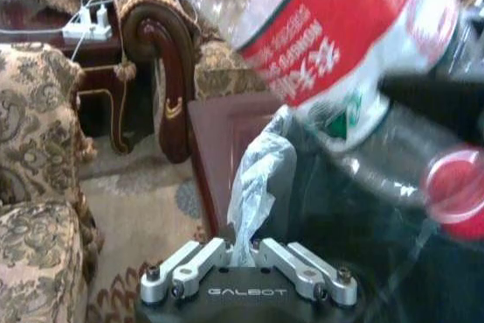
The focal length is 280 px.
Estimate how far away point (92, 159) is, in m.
1.064
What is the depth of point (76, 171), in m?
0.847
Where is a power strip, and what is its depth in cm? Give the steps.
Position in the image: (81, 27)
Opposite edges: (63, 28), (107, 22)
Apparent span = √((107 - 63)² + (28 - 22)²) = 44 px
Actual span ≈ 20.4 cm
Distance = focal length · actual span / apparent span = 280 · 20.4 / 44 = 129.8 cm
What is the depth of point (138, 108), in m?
1.530
